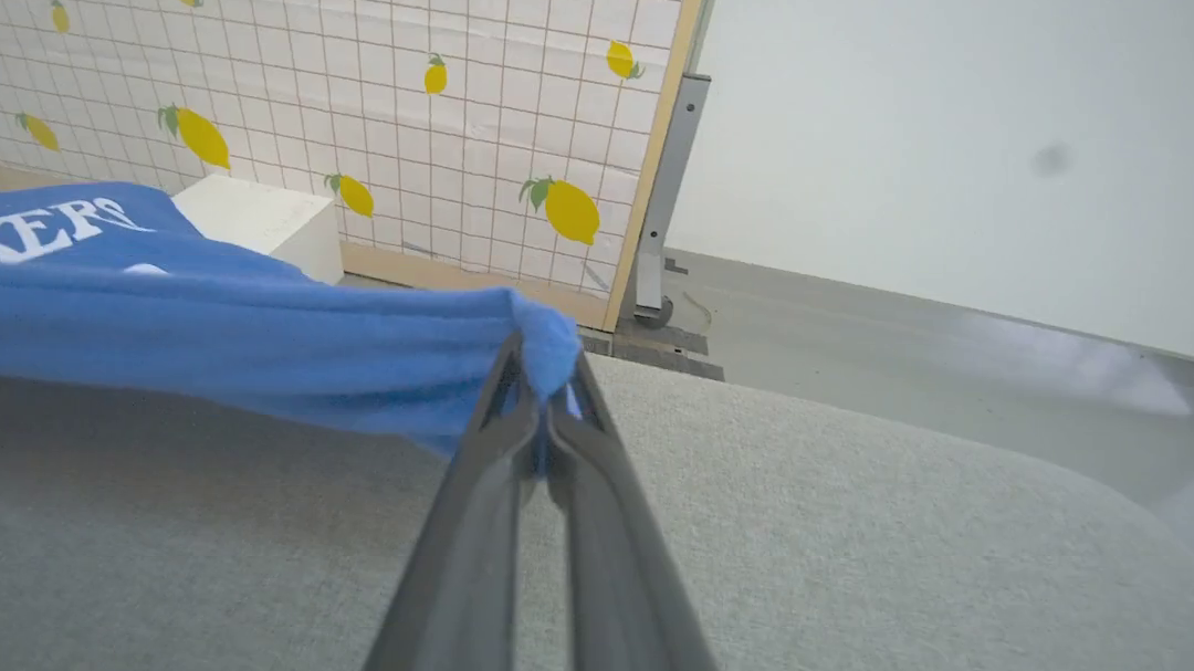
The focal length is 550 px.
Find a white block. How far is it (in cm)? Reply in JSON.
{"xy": [266, 222], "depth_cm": 78.2}
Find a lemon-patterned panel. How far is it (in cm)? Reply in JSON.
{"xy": [389, 66], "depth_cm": 71.4}
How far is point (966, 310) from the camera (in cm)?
91.1
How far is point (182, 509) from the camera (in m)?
0.205
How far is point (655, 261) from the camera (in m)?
0.919
